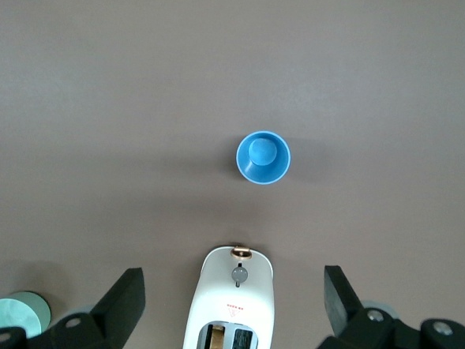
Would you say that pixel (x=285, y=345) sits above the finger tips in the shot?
No.
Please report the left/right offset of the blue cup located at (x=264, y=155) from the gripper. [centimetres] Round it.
3 cm right.
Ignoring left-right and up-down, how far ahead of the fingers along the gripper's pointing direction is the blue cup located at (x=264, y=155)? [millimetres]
412 mm.
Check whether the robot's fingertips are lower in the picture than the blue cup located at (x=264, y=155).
Yes.
